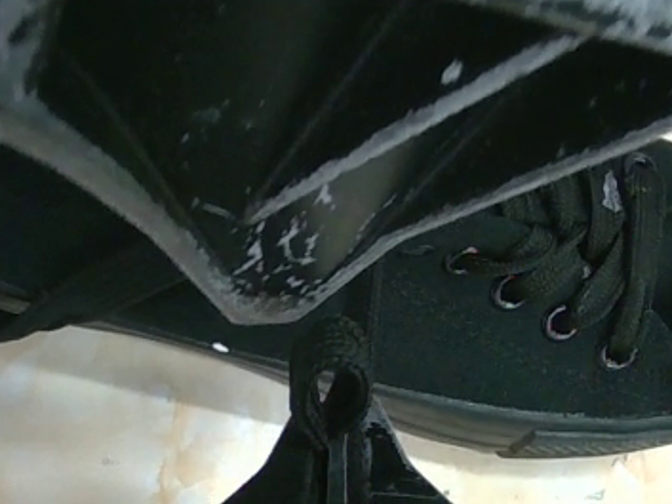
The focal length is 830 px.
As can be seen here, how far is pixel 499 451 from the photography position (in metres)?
0.215

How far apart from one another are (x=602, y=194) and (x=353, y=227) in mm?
105

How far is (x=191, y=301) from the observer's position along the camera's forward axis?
171mm

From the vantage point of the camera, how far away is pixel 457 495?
221 mm

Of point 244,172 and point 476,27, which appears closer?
point 476,27

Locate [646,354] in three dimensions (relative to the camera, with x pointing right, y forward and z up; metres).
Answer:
(0.077, 0.201, -0.026)

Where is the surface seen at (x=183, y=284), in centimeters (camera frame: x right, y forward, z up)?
(-3.1, 16.9, -0.7)

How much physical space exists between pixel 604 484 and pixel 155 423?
13.3 centimetres

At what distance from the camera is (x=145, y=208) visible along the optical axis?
0.087 meters

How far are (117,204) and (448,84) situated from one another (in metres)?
0.035

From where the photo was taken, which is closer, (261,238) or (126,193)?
(126,193)

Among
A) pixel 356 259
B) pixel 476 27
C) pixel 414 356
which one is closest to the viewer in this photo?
pixel 476 27

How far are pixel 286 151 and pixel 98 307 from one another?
0.082 m

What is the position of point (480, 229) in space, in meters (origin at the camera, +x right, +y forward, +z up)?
(0.031, 0.178, 0.005)

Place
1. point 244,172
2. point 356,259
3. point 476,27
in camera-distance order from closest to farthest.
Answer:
point 476,27 → point 244,172 → point 356,259

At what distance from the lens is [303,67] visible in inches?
3.23

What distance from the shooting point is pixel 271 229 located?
0.105 m

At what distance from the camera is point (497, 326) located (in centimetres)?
19.4

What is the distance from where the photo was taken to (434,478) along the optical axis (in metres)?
0.219

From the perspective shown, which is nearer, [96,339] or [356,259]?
[356,259]

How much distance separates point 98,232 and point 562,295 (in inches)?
4.24

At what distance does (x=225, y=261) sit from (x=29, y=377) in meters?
0.102

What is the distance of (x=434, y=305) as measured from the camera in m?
0.189
